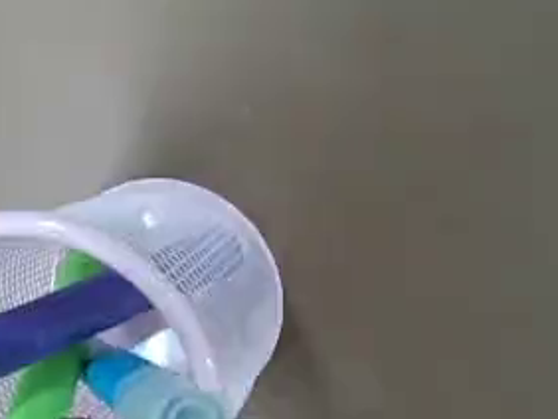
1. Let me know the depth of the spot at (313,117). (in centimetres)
24.4
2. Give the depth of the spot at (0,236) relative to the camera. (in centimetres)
16.6
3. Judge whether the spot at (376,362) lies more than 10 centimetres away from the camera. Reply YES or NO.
YES
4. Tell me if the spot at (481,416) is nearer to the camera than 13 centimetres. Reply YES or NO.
NO
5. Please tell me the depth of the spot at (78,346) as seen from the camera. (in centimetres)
20.3
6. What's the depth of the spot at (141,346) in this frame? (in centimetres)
23.1
